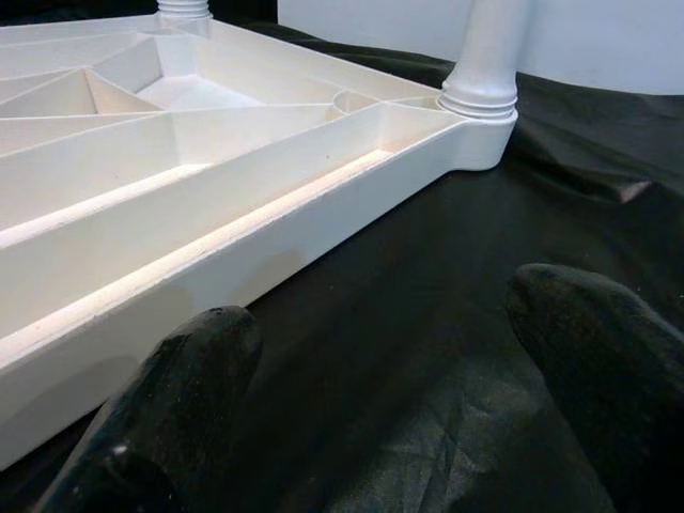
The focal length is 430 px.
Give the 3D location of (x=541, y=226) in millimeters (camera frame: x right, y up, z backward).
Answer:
(118, 16, -255)

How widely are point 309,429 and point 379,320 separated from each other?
6.0cm

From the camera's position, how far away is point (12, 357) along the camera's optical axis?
10.9 centimetres

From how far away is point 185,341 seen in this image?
7.6cm

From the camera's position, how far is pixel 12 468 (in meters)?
0.12

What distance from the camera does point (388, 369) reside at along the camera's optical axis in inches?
6.62

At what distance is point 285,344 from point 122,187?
141mm

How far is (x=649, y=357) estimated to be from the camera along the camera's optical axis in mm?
63

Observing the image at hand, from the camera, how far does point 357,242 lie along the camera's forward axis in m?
0.23

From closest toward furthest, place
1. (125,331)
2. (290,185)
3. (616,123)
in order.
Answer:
(125,331), (290,185), (616,123)

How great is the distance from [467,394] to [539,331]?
0.08 m

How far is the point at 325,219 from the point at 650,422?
15.0 centimetres

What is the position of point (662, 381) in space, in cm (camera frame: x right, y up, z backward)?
(4.5, -1.8, -6.0)

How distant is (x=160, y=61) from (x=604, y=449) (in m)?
0.43

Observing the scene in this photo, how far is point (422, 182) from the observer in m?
0.26

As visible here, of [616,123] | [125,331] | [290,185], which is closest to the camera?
[125,331]

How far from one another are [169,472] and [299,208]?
5.02 inches

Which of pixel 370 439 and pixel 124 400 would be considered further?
pixel 370 439

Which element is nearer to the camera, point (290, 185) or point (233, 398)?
point (233, 398)

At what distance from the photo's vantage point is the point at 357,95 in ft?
1.04

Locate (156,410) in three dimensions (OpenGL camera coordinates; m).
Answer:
(-0.027, -0.023, -0.063)

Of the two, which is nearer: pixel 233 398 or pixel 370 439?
pixel 233 398

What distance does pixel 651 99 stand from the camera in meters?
0.40
